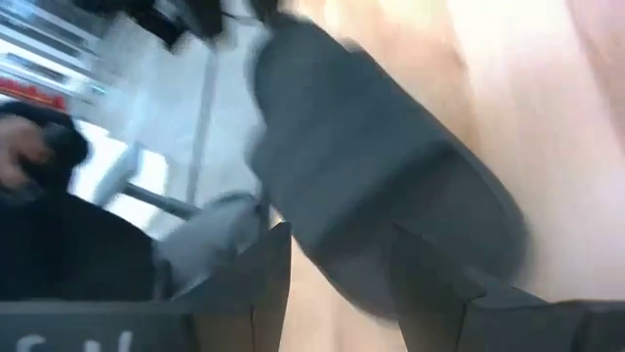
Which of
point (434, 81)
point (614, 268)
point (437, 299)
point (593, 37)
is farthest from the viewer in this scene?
point (434, 81)

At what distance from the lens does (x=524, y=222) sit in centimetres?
13.1

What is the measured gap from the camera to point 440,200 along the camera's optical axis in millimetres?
127

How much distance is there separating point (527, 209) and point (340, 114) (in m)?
0.091

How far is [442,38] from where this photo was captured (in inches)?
7.27

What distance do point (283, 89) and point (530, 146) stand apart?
0.127 metres

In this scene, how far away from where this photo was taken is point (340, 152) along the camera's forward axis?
0.145 metres

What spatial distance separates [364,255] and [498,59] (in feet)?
0.392

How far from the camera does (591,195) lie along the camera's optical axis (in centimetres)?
11.9

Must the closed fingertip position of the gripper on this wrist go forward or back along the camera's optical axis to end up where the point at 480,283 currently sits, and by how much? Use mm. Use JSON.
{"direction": "back", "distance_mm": 44}

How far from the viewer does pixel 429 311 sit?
73mm

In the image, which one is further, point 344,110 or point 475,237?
point 344,110

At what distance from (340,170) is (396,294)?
6.5cm

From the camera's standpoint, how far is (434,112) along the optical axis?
0.175 meters

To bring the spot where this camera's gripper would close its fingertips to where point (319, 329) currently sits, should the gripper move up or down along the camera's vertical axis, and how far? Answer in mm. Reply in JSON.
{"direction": "down", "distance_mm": 71}

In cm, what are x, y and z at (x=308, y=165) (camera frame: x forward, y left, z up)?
(15.5, 0.1, 0.6)

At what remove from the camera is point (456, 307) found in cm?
6.3

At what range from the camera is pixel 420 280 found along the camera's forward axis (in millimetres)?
77

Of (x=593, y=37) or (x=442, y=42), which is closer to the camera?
(x=593, y=37)

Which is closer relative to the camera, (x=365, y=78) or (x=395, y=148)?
(x=395, y=148)

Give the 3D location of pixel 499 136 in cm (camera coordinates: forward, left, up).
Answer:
(14.8, -8.9, 2.0)

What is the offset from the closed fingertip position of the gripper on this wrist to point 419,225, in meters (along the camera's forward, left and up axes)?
(0.021, -0.034, -0.001)

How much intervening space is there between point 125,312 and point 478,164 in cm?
12.8

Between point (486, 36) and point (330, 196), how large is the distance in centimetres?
12.0

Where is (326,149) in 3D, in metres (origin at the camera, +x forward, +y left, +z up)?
(0.150, -0.008, 0.014)

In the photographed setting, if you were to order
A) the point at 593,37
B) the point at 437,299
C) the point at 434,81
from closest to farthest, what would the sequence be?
the point at 437,299, the point at 593,37, the point at 434,81

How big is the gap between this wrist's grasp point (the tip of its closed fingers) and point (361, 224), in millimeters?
31
